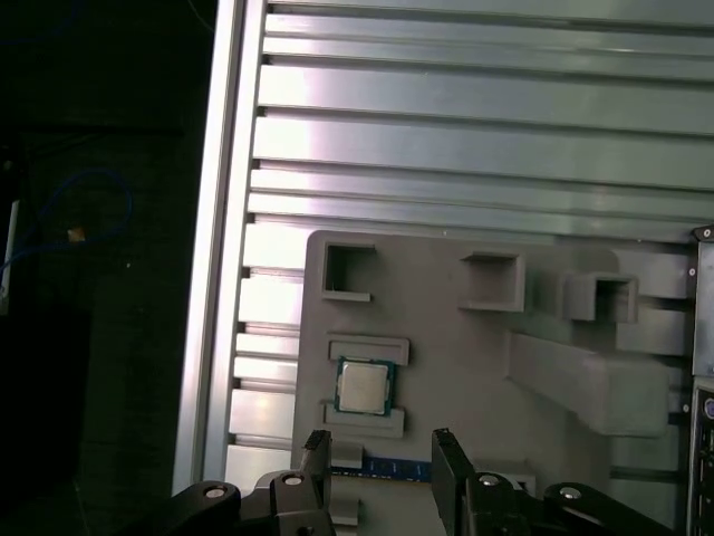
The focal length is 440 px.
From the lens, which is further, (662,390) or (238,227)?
(238,227)

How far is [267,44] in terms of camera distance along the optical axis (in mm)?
330

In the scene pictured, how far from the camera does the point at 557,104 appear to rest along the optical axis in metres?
0.319

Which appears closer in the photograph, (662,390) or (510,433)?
(662,390)

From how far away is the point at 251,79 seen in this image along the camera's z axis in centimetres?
32.7

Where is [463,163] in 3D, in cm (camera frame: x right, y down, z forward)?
(7.7, -8.0, 32.0)

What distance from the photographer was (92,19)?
126.1 centimetres

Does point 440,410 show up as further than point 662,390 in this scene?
Yes

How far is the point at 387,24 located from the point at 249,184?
0.158m

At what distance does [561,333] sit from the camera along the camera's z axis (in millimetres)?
305

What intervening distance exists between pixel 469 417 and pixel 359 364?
8.5 cm

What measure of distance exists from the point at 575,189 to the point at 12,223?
3.767ft

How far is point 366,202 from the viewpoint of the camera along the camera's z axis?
321 millimetres

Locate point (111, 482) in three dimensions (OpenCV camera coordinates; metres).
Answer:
(-0.662, 0.562, 1.171)

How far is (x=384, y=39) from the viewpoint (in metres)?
0.327

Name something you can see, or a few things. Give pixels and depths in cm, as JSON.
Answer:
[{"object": "cpu", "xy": [359, 386], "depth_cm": 29.3}, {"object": "grey fixture tray", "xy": [446, 370], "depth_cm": 30.5}]

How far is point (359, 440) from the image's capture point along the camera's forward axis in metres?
0.304

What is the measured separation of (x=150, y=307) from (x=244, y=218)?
39.76 inches
